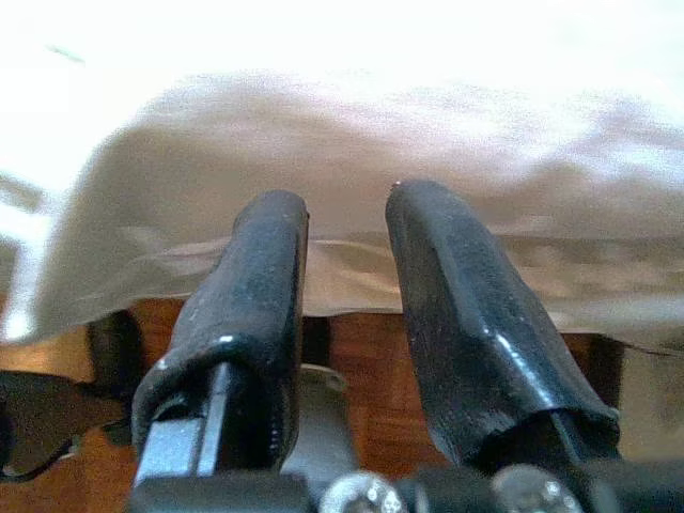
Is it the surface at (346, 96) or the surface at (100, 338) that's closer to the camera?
surface at (346, 96)
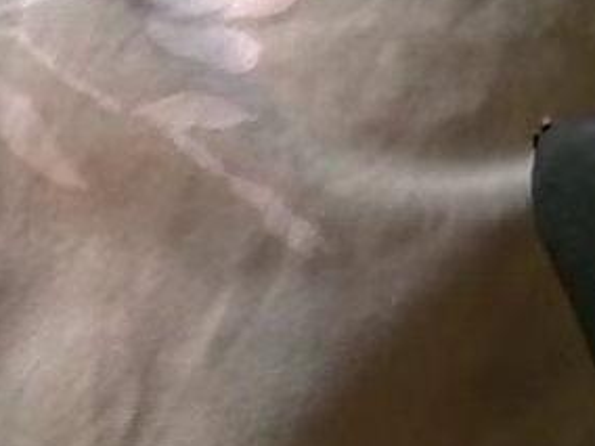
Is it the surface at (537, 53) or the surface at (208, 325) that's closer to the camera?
surface at (208, 325)
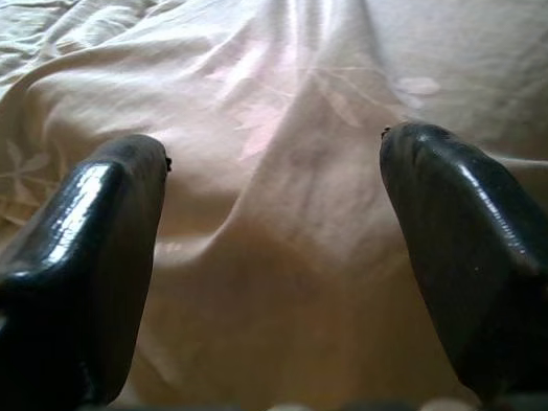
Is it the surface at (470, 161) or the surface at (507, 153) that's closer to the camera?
surface at (470, 161)
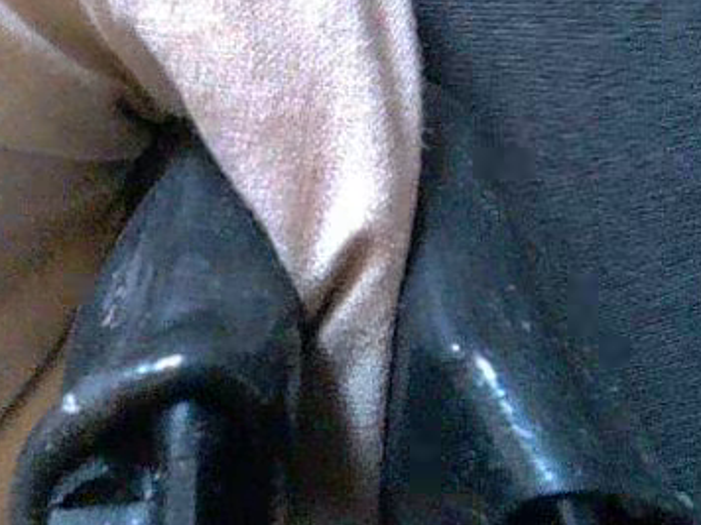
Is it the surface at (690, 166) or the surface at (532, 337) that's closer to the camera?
surface at (532, 337)
